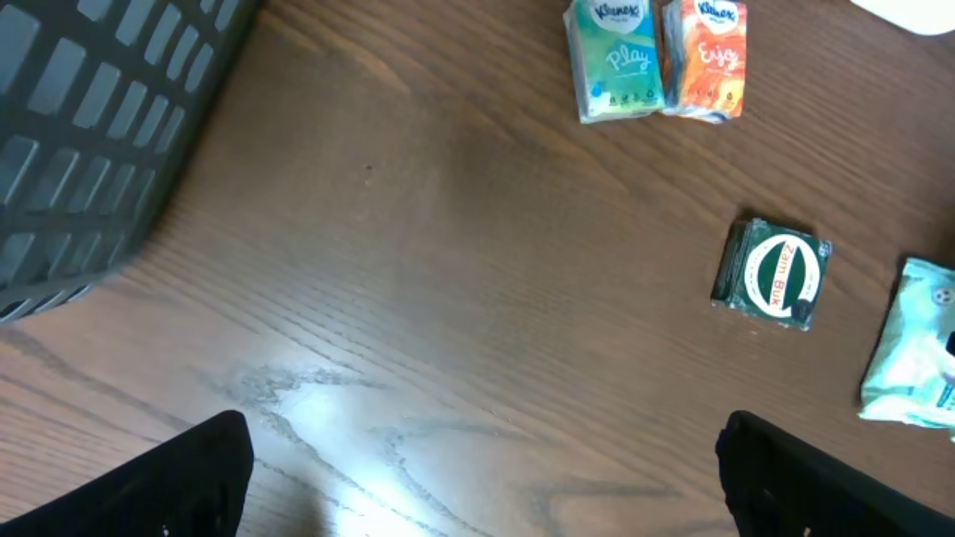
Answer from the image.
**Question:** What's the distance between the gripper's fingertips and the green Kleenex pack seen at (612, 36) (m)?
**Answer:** 0.283 meters

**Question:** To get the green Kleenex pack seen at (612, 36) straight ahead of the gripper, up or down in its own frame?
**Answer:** up

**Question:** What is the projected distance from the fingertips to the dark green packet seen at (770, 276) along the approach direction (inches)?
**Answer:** 8.6 inches

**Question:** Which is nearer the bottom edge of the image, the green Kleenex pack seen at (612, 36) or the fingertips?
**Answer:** the fingertips

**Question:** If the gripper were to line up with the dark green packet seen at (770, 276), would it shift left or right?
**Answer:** right

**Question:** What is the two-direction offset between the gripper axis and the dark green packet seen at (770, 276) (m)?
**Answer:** right 0.195 meters, then down 0.075 meters

